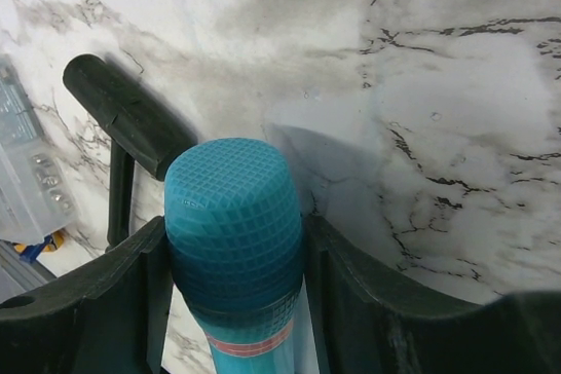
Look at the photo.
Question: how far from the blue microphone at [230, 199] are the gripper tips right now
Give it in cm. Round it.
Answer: approximately 4 centimeters

